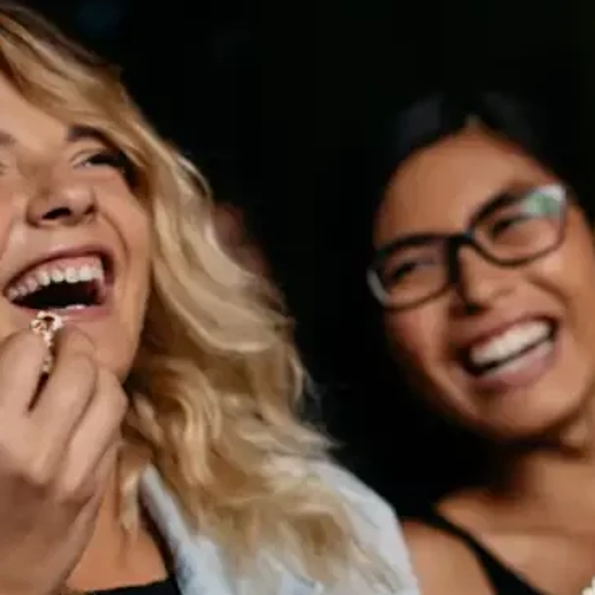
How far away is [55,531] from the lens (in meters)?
1.09

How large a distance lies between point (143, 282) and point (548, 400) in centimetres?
37

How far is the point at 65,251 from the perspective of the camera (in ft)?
4.15

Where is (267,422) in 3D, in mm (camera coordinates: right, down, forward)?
(-24, 99, 1433)

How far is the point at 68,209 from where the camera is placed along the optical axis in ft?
4.17

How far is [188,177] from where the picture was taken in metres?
1.45

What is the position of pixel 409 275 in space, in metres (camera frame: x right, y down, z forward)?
(0.09, -0.02, 1.49)

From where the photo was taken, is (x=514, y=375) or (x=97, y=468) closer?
(x=97, y=468)

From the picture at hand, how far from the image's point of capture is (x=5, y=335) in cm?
124

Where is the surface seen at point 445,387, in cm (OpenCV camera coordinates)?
(12, 7, 149)

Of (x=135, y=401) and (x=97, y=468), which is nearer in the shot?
(x=97, y=468)

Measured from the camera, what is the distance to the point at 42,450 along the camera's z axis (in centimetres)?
108

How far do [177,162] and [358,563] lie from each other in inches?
13.2

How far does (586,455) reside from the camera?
152 cm

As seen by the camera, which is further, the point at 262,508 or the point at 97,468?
the point at 262,508

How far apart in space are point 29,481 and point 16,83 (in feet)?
1.16

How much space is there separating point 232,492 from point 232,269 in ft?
0.57

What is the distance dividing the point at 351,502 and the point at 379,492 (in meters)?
0.05

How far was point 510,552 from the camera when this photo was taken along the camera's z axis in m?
1.48

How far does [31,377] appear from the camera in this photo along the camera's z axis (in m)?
1.11

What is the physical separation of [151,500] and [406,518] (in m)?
0.23
